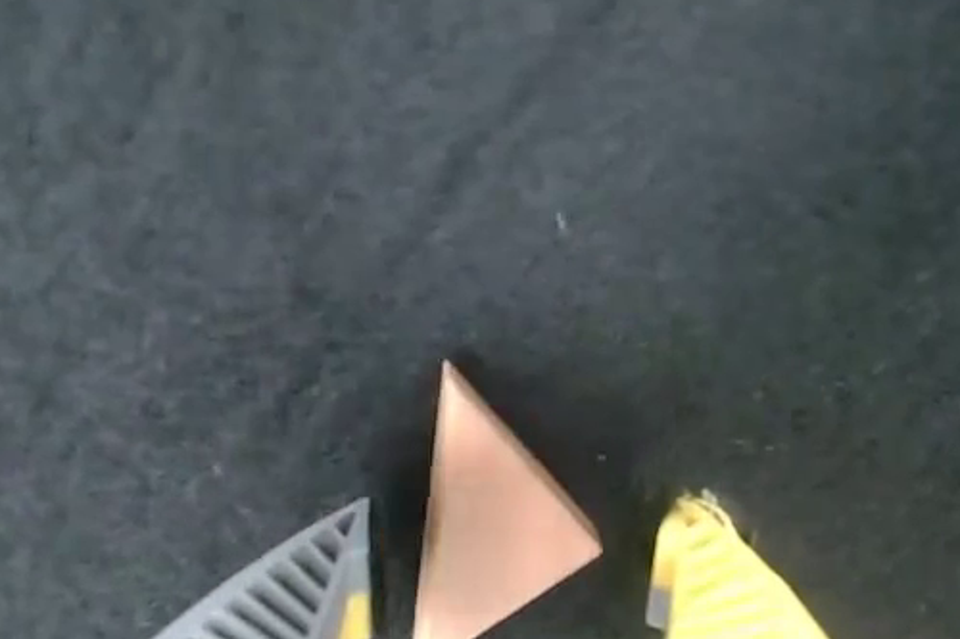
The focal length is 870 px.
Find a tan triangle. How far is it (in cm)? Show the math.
Location: (484, 522)
Endpoints: (426, 517), (598, 536)
Apparent size = √((598 − 426)² + (536 − 517)²) = 173 px
Physical size ≈ 2.5 cm
Distance = focal length × physical size ÷ apparent size = 870 × 2.5 ÷ 173 = 12.6 cm
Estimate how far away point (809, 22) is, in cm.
10.2
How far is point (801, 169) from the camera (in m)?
0.108
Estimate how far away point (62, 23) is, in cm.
10.0
